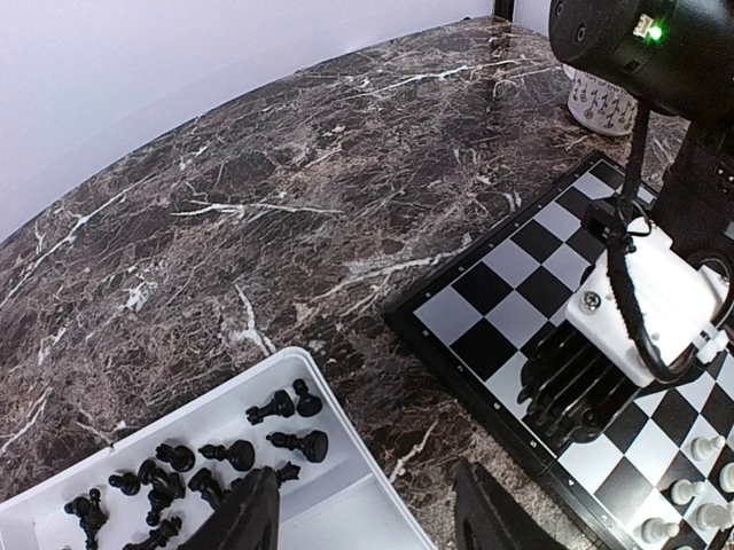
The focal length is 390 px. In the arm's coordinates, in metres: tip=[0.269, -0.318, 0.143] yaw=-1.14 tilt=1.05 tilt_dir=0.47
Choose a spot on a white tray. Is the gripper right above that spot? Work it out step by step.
White tray: pixel (342, 504)
Spot straight below the gripper: (379, 506)
Gap right in the image ≈ -0.022 m
Gap up in the image ≈ 0.001 m
Image right, in the arm's axes = (cos(yaw), sin(yaw)) = (cos(-1.14), sin(-1.14)) = (0.418, -0.909)
Image up, in the arm's axes = (-sin(yaw), cos(yaw)) = (0.909, 0.418)
Move = gap right · image right + gap up · image up = -0.022 · (0.418, -0.909) + 0.001 · (0.909, 0.418) = (-0.008, 0.020) m
Target = tip + move = (0.269, -0.318) + (-0.008, 0.020) = (0.261, -0.298) m
Length of the move = √((-0.008)² + 0.020²) = 0.022 m
Lined up (within 0.02 m)? 0.022 ≥ 0.02, so no
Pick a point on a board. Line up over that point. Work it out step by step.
Board: pixel (473, 320)
Spot straight below the gripper: (379, 506)
Gap right in the image ≈ 0.063 m
Gap up in the image ≈ 0.109 m
Image right, in the arm's axes = (cos(yaw), sin(yaw)) = (cos(-1.14), sin(-1.14)) = (0.418, -0.909)
Image up, in the arm's axes = (-sin(yaw), cos(yaw)) = (0.909, 0.418)
Move = gap right · image right + gap up · image up = 0.063 · (0.418, -0.909) + 0.109 · (0.909, 0.418) = (0.125, -0.012) m
Target = tip + move = (0.269, -0.318) + (0.125, -0.012) = (0.394, -0.330) m
Length of the move = √(0.125² + (-0.012)²) = 0.126 m
Lined up to begin with (within 0.02 m)? 0.126 ≥ 0.02, so no
